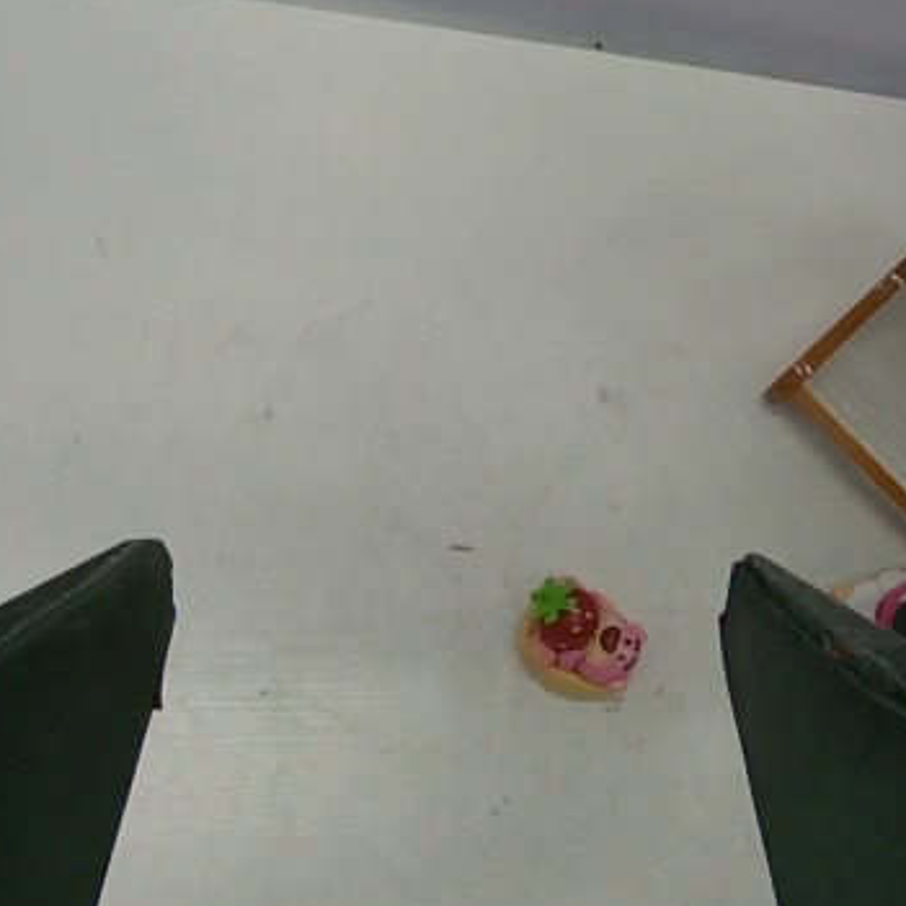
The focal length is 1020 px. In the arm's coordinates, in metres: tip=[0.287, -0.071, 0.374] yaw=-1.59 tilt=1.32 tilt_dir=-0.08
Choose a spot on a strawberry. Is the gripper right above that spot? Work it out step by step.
Strawberry: pixel (566, 610)
Spot straight below the gripper: (295, 802)
Offset right in the image ≈ 0.116 m
Offset up in the image ≈ 0.085 m
Image right, in the arm's axes = (cos(yaw), sin(yaw)) = (cos(-1.59), sin(-1.59)) = (-0.019, -1.000)
Image up, in the arm's axes = (-sin(yaw), cos(yaw)) = (1.000, -0.019)
Move = offset right × image right + offset up × image up = 0.116 × (-0.019, -1.000) + 0.085 × (1.000, -0.019) = (0.083, -0.118) m
Target = tip + move = (0.287, -0.071) + (0.083, -0.118) = (0.370, -0.189) m
Distance to move = √(0.083² + (-0.118)²) = 0.144 m
Lined up (within 0.02 m)? 0.144 ≥ 0.02, so no
